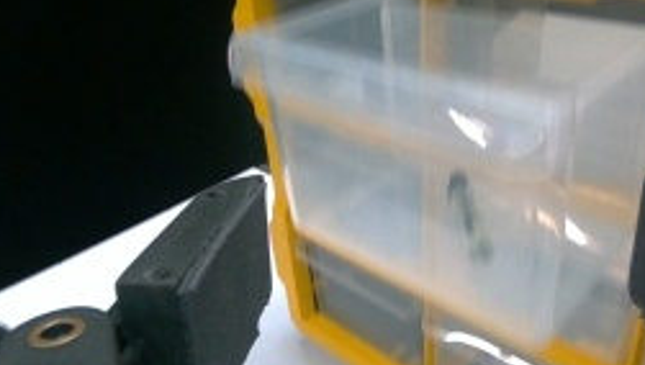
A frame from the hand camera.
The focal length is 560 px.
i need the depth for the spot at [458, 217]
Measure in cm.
16.6
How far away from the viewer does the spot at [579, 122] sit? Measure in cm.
12.3
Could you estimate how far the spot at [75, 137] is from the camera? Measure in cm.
125.7
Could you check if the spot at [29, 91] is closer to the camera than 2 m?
Yep.
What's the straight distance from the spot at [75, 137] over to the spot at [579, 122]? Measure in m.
1.273
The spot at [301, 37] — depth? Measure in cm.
20.9
